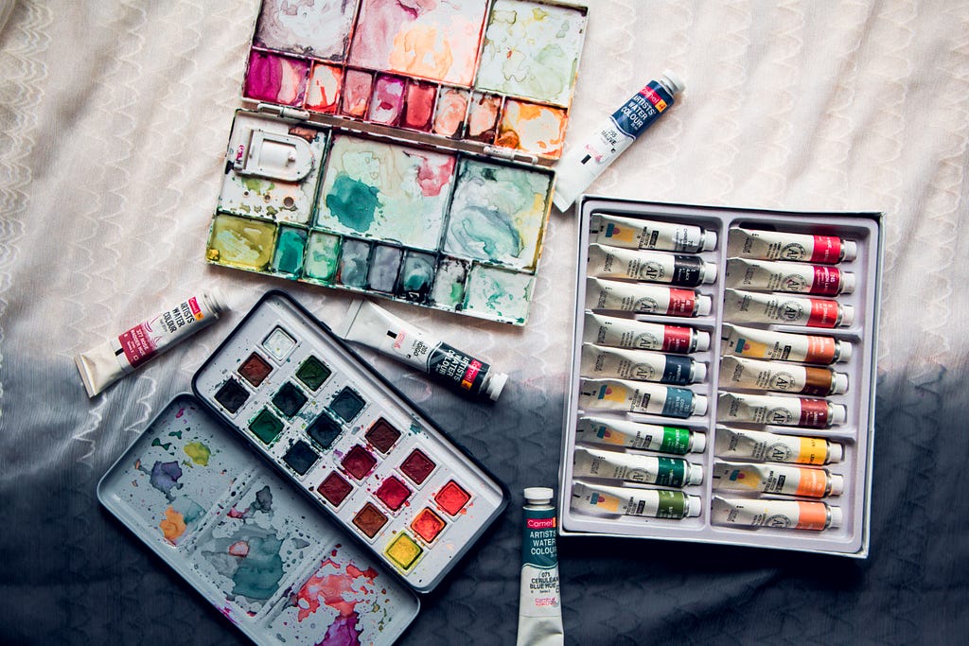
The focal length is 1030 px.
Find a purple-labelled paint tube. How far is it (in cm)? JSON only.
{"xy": [148, 340], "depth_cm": 53.3}
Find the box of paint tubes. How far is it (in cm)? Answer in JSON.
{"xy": [722, 375], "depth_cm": 53.4}
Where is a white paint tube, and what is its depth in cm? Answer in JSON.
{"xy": [419, 351], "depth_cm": 53.4}
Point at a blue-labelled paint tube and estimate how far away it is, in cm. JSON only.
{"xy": [613, 137], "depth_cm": 54.1}
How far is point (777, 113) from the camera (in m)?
0.552
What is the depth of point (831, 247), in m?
0.525
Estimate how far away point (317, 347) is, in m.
0.527
